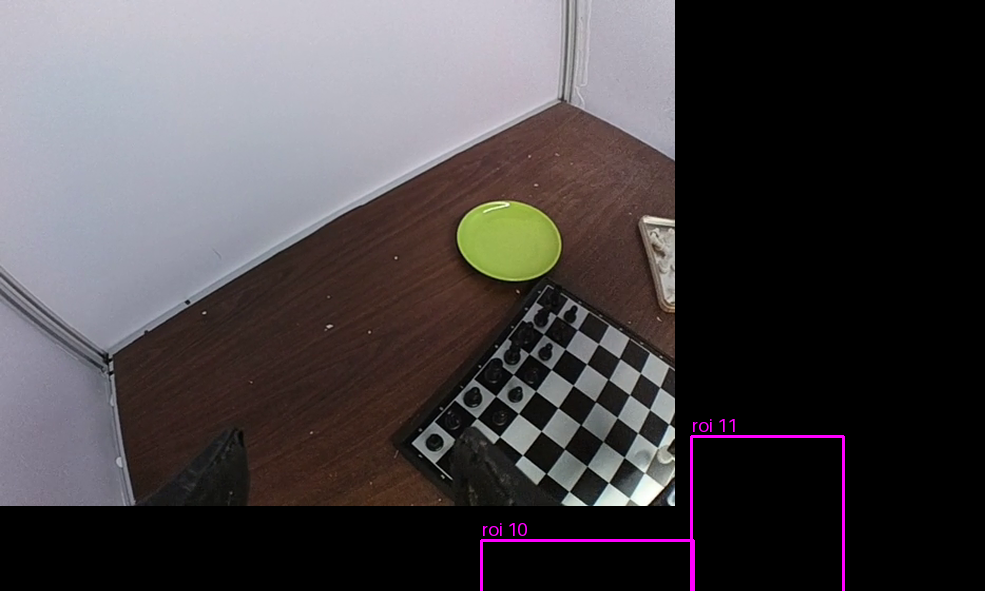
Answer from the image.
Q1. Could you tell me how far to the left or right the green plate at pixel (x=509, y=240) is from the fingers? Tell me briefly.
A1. Best guess: 22.6 cm to the right.

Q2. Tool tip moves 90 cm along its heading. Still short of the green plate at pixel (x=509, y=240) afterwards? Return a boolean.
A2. False

